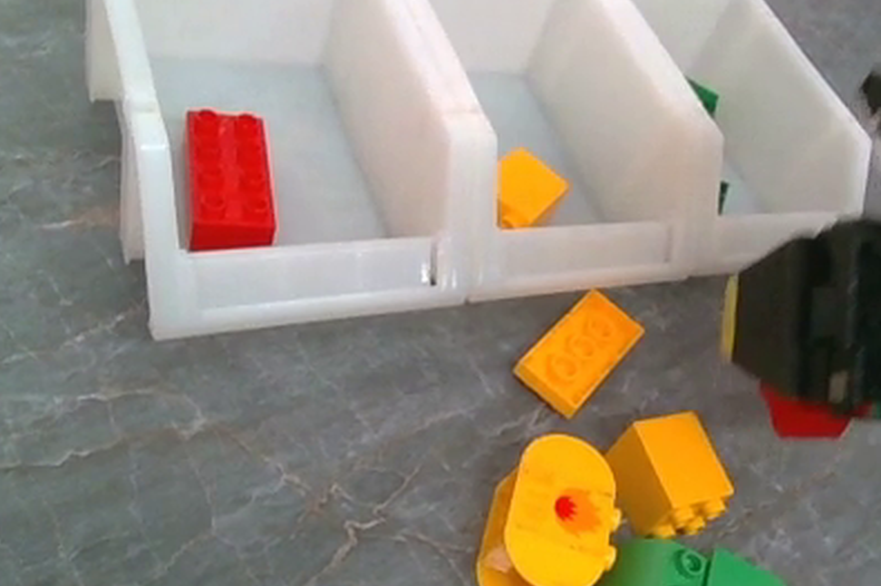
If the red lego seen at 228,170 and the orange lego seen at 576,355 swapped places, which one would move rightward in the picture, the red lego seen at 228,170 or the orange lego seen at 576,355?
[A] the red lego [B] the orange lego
A
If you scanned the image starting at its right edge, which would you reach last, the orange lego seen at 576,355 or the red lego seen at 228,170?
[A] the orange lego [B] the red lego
B
